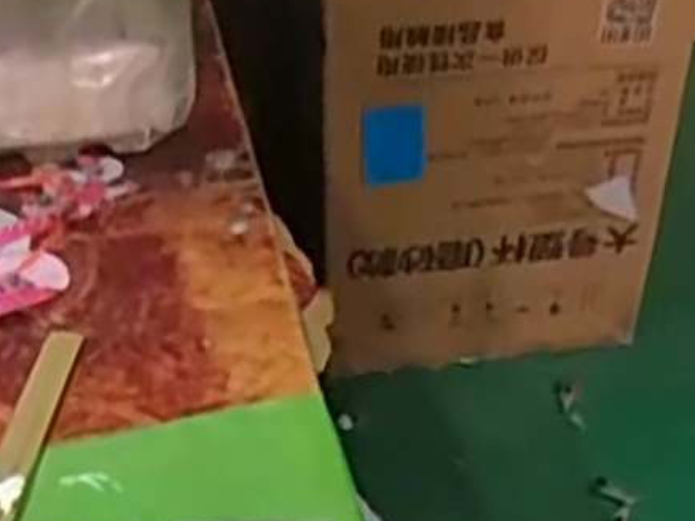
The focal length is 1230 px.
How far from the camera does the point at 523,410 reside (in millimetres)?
1454

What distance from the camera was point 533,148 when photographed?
4.322 feet

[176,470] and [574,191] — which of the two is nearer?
[176,470]

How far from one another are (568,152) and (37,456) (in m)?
0.95

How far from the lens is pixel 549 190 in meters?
1.36

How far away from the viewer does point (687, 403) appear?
1685 millimetres

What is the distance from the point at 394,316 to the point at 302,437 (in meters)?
0.96

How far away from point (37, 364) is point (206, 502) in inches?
4.03

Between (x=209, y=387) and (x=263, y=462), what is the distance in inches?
1.92

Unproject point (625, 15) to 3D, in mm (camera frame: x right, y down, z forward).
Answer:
(278, -246, 1216)

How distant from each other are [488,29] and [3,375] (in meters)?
0.80

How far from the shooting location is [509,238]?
1403mm

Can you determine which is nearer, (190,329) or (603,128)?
(190,329)

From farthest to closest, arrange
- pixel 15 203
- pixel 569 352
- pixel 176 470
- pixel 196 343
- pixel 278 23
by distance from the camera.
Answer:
pixel 569 352
pixel 278 23
pixel 15 203
pixel 196 343
pixel 176 470

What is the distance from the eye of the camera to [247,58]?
1.18 m

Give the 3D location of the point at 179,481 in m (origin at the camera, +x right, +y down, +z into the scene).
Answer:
(-0.063, 0.084, 0.466)

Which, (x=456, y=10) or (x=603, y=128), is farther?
(x=603, y=128)

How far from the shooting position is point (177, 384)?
1.672 feet

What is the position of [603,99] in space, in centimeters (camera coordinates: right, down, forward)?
(27.0, -17.0, 128.1)

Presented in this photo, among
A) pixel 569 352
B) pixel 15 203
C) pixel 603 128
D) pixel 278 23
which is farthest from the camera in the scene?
pixel 569 352

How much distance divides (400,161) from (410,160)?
0.034ft

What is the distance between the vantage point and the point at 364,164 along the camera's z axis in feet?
4.28

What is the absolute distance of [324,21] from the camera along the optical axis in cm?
116.4
